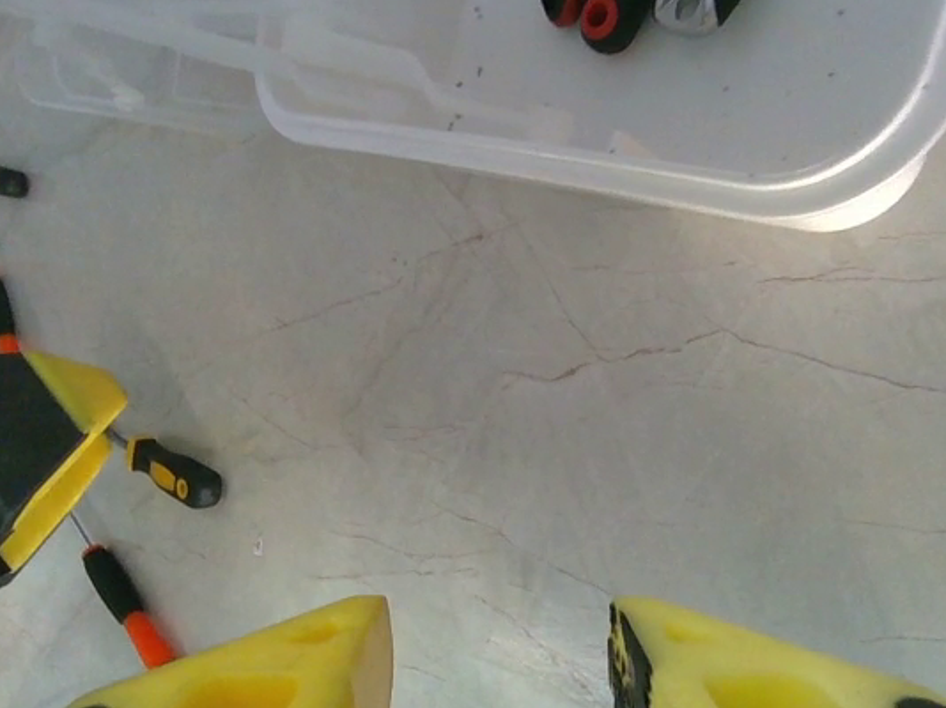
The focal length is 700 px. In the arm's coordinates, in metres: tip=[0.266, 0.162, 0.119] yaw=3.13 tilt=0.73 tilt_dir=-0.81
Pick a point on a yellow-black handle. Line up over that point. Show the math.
Yellow-black handle: at (174, 473)
Going straight down, the gripper lands at: (713, 514)
Error right in the picture ≈ -0.220 m
Error up in the picture ≈ 0.002 m
Picture right, in the arm's axes = (cos(yaw), sin(yaw)) = (cos(3.13), sin(3.13)) = (-1.000, 0.012)
Picture up, in the arm's axes = (-sin(yaw), cos(yaw)) = (-0.012, -1.000)
Move = error right × picture right + error up × picture up = -0.220 × (-1.000, 0.012) + 0.002 × (-0.012, -1.000) = (0.220, -0.005) m
Target = tip + move = (0.266, 0.162) + (0.220, -0.005) = (0.486, 0.157) m
Distance to move = √(0.220² + (-0.005)²) = 0.220 m
Already lined up (within 0.02 m)? 0.220 ≥ 0.02, so no
